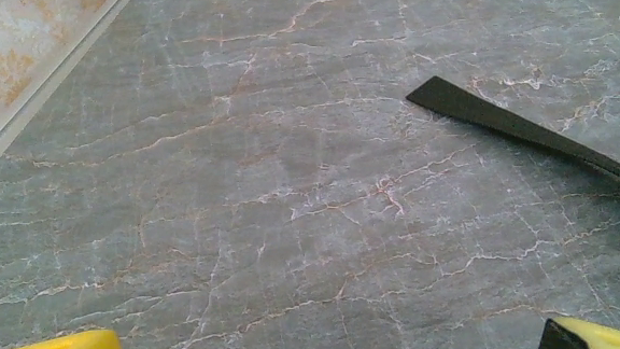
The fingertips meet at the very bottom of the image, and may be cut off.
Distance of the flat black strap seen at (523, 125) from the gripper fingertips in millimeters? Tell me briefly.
approx 166mm
